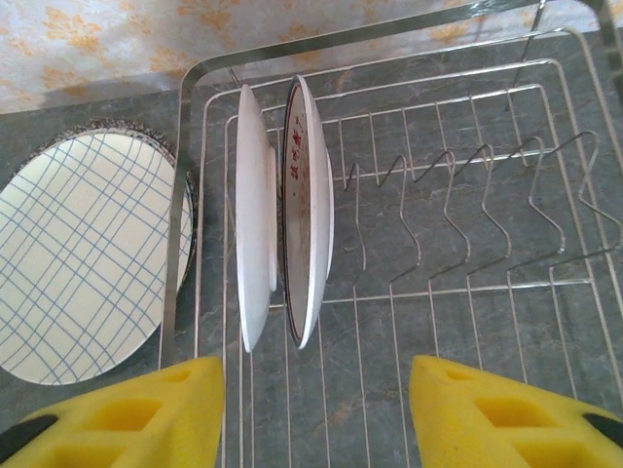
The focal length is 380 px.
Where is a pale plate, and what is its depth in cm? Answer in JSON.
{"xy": [256, 175], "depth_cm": 20.0}
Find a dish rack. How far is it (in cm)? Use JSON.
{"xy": [477, 158], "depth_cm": 34.8}
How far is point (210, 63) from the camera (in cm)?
30.4
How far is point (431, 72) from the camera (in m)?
0.382
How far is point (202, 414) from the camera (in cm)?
7.8
